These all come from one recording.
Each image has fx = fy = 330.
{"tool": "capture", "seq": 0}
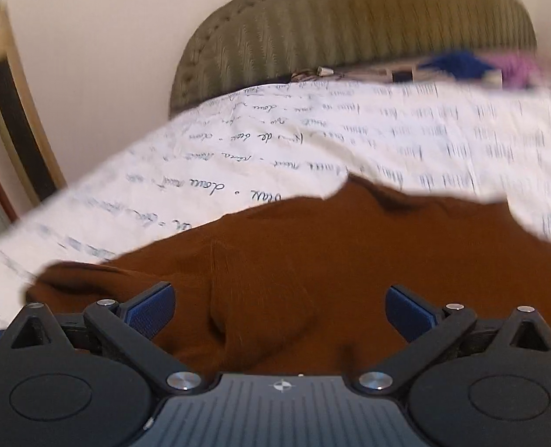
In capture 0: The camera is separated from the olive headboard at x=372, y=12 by 40 in.
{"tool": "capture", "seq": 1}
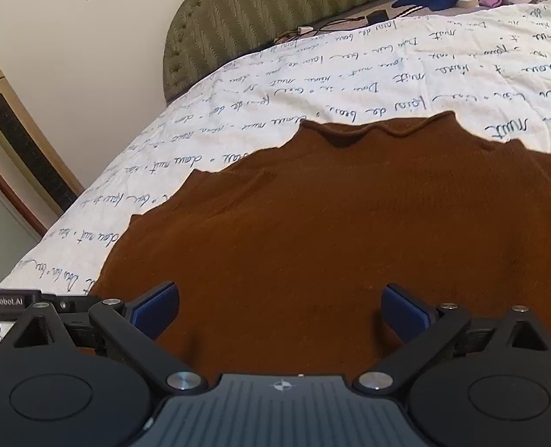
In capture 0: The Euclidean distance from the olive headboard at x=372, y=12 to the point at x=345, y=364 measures 49 in.
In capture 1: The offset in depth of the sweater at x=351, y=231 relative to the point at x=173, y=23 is -26 in.
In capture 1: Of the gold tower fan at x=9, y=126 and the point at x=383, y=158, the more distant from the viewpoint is the gold tower fan at x=9, y=126.
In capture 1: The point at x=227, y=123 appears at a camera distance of 18 in.
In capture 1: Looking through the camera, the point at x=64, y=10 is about 30 in away.
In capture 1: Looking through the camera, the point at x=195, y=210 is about 13 in away.
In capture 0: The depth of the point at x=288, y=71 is 41 in.
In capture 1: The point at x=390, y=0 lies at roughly 40 in from the camera.
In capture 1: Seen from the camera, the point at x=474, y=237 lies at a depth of 7 in.
